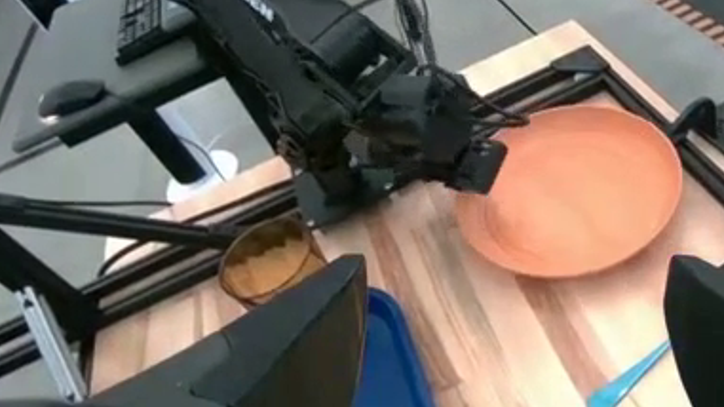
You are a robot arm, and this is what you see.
Euclidean distance the point at (445, 221) to the point at (335, 348) (cm): 65.9
d(the point at (483, 232), the point at (16, 185)) (cm): 276.7
the point at (168, 297) distance to camera (cm): 84.2
the point at (673, 238) → the point at (130, 350) length (cm): 64.9
